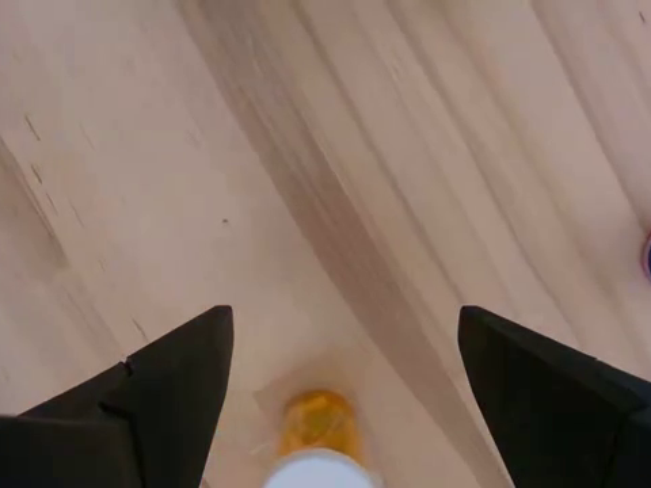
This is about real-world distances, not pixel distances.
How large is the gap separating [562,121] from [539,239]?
2.26 inches

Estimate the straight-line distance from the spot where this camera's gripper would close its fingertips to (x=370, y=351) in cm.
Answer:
12.3

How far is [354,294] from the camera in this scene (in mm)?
223

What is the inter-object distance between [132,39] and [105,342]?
0.499 feet

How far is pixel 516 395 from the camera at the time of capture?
0.276 feet

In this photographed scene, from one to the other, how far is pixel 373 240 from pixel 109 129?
0.142m

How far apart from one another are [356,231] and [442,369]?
83 millimetres

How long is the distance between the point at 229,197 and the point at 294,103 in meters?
0.055

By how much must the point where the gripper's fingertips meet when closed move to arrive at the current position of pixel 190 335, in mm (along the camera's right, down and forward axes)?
(-33, -1, -24)

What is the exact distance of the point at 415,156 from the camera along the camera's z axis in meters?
0.216

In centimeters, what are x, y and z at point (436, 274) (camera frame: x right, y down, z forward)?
(5.5, 1.5, 22.2)

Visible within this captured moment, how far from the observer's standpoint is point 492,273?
0.222m

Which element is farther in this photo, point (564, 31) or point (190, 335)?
point (564, 31)

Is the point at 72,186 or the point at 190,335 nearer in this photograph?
the point at 190,335

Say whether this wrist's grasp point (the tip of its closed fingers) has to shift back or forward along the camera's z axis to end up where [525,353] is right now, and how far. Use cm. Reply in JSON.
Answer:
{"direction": "back", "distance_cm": 2.8}

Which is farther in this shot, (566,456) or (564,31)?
(564,31)

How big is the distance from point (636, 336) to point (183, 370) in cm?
23.7

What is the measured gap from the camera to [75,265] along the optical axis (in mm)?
220

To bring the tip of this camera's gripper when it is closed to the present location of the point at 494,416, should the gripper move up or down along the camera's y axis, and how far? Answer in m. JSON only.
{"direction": "down", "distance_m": 0.017}

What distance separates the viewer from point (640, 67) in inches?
8.38

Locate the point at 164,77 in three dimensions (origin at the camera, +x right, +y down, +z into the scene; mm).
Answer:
(-78, -81, 212)

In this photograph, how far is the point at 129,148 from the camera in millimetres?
215

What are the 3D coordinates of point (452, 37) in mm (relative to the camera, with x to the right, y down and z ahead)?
(60, -98, 211)

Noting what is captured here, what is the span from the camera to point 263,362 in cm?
22.6

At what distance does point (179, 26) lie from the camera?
0.210 meters
